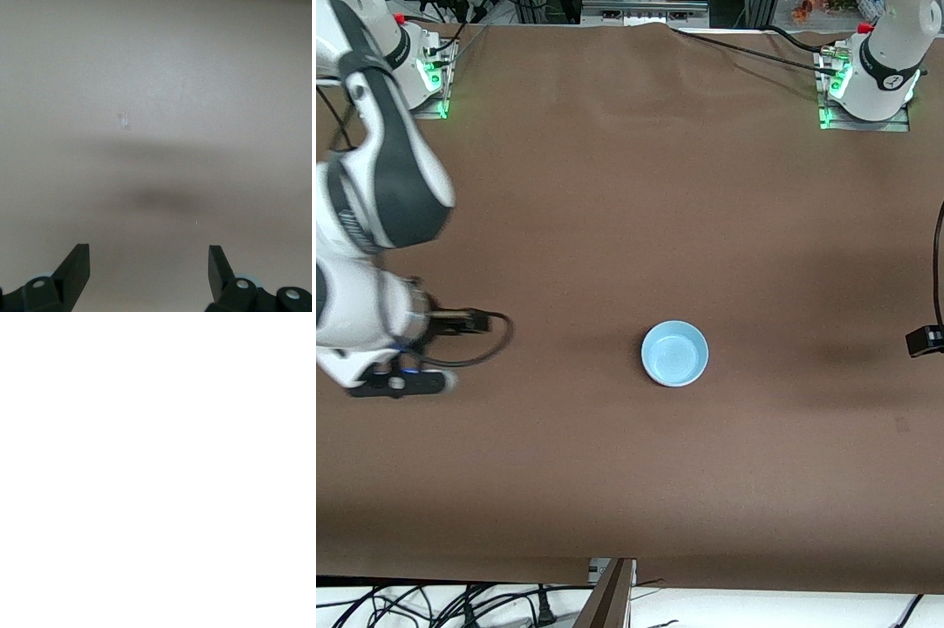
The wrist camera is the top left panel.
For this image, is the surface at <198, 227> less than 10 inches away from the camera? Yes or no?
no

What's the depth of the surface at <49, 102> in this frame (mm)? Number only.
429

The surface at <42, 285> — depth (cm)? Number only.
10.9

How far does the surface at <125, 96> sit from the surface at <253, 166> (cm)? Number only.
25.1

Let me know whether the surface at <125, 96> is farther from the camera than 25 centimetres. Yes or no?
yes

